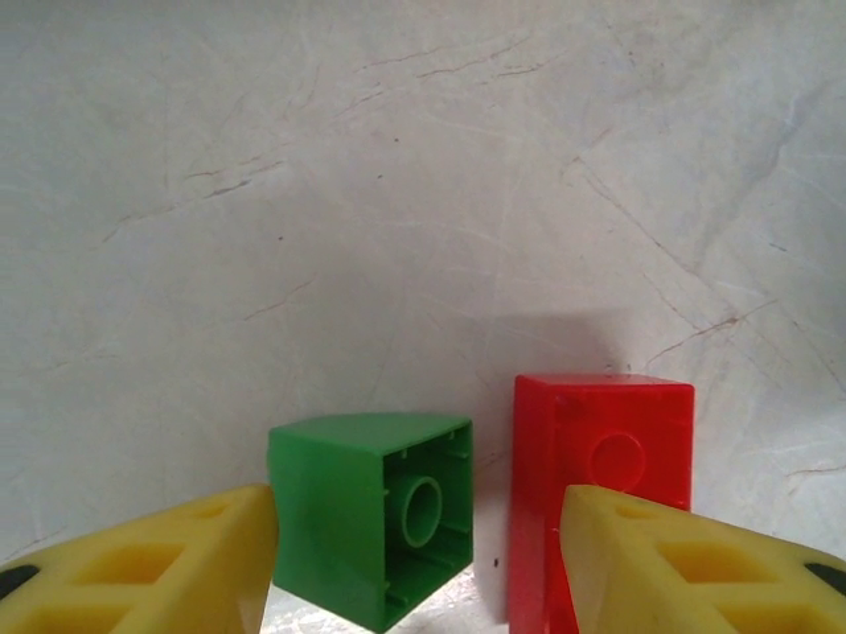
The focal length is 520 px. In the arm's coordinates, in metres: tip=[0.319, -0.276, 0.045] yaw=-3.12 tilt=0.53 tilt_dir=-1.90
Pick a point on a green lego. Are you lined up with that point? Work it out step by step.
Green lego: at (372, 488)
Where the gripper would land: (416, 509)
Offset right in the picture ≈ -0.009 m
Offset up in the picture ≈ 0.006 m
Picture right, in the arm's axes = (cos(yaw), sin(yaw)) = (cos(-3.12), sin(-3.12)) = (-1.000, -0.022)
Picture up, in the arm's axes = (-sin(yaw), cos(yaw)) = (0.022, -1.000)
Move = offset right * picture right + offset up * picture up = -0.009 * (-1.000, -0.022) + 0.006 * (0.022, -1.000) = (0.009, -0.006) m
Target = tip + move = (0.319, -0.276) + (0.009, -0.006) = (0.328, -0.282) m
Distance to move = sqrt(0.009^2 + (-0.006)^2) = 0.011 m
Lined up (within 0.02 m)? 0.011 < 0.02, so yes
